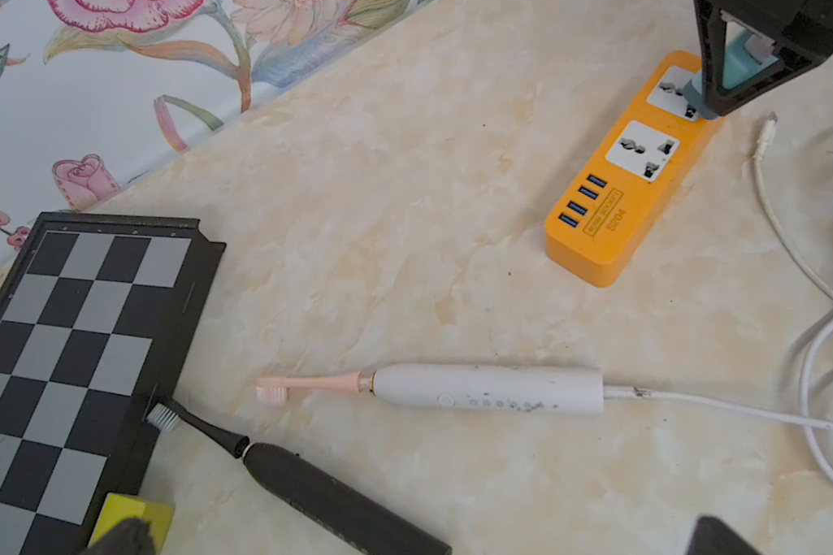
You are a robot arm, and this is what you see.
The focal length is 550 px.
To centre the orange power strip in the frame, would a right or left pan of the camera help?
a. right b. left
a.
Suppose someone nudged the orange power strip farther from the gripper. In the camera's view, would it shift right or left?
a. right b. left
a.
